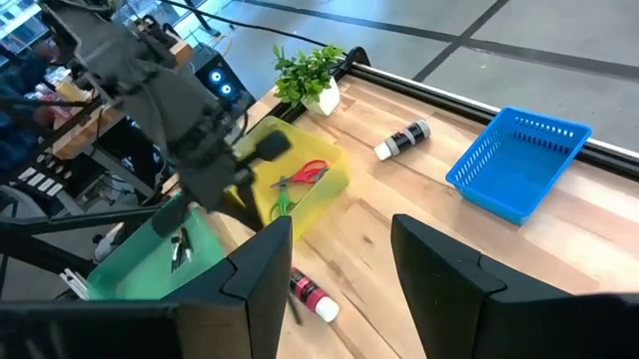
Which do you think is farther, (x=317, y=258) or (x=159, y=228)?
(x=317, y=258)

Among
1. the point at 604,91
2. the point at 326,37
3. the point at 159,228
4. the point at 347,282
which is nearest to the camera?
the point at 159,228

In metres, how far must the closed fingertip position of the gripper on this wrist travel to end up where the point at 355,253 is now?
0.414

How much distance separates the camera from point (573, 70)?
1497 mm

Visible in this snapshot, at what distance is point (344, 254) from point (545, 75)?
1598 mm

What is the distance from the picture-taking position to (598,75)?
4.683ft

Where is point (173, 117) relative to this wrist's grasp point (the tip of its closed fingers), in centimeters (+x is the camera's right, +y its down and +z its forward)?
(-14.3, -7.4, 18.8)

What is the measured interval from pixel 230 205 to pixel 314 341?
22.9 cm

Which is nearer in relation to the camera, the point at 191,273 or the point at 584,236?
the point at 584,236

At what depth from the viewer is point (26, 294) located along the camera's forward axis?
2479 mm

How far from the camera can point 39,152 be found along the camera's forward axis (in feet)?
4.912

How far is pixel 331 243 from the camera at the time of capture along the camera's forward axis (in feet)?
1.759

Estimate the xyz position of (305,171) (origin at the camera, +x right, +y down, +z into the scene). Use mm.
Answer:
(-26, -13, 659)

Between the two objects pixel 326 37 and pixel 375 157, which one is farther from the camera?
pixel 326 37

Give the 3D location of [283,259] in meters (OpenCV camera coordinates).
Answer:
(-0.009, 0.022, 0.087)

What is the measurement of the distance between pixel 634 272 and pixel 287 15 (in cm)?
359.7

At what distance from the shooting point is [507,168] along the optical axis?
47.8 cm

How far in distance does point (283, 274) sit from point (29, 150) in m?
1.978

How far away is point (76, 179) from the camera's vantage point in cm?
162.4

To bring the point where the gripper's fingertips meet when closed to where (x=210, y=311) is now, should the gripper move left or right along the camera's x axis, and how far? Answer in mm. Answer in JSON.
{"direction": "left", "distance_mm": 25}

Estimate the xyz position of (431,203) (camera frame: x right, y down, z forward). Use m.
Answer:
(0.176, 0.041, 0.502)

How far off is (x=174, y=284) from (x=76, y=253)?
237 millimetres

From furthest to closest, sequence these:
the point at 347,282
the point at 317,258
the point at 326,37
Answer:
the point at 326,37 > the point at 317,258 > the point at 347,282

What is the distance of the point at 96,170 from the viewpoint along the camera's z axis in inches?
65.67

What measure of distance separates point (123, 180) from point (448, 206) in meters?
1.823

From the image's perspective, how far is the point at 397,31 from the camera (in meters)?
2.321

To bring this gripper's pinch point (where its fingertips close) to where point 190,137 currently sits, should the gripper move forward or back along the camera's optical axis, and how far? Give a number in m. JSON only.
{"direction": "forward", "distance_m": 0.197}
